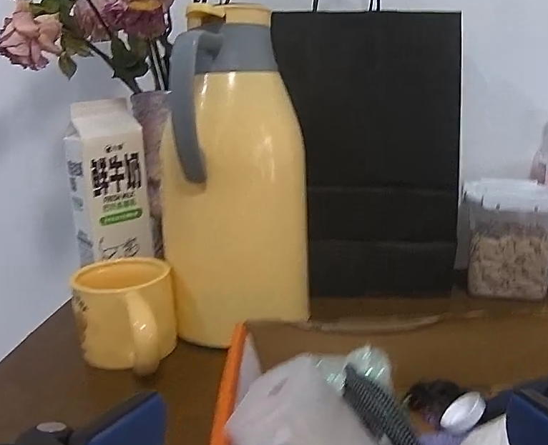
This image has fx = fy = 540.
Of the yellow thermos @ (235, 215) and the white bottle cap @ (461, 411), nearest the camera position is the white bottle cap.
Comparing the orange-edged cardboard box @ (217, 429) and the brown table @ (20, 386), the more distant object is the brown table.
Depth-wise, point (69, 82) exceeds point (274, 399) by 0.463 m.
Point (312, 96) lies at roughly 0.573 m from the camera.
